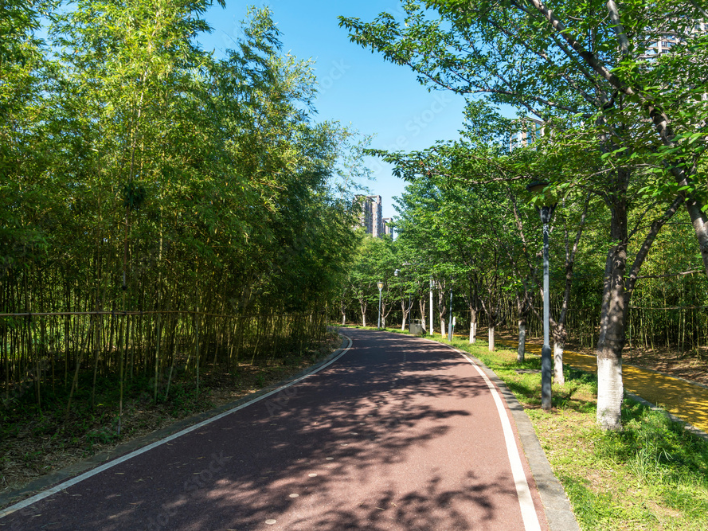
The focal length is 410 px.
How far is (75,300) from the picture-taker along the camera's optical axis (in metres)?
6.46

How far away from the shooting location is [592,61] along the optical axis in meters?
4.97

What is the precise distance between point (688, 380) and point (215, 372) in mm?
13380

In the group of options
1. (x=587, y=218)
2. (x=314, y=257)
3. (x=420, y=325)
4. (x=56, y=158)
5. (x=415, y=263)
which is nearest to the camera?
(x=56, y=158)

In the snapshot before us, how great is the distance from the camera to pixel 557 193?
5150 mm

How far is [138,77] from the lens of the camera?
19.1 ft

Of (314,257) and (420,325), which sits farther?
(420,325)

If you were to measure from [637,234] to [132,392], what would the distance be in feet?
52.1

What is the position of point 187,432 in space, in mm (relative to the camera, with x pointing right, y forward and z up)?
(-2242, 5510, -2251)

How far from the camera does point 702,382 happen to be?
11.9m

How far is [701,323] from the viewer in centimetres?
1486

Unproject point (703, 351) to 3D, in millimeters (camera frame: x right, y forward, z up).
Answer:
(12841, 15260, -3163)

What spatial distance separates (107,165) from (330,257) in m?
8.56

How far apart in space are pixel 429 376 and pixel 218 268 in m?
5.79

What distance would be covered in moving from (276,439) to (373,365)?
7438 millimetres

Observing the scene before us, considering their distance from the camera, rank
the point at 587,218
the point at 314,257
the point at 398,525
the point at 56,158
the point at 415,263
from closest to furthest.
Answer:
the point at 398,525 → the point at 56,158 → the point at 587,218 → the point at 314,257 → the point at 415,263

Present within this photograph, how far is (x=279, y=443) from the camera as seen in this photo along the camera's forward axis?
16.8 ft

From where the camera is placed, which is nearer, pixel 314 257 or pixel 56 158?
pixel 56 158

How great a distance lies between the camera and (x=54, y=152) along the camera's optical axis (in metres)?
5.25

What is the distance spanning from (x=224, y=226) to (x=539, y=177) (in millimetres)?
5042

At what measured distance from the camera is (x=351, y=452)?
484cm

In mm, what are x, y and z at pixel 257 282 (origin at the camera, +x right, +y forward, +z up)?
(-2266, 9632, -394)

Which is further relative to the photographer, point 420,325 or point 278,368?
point 420,325
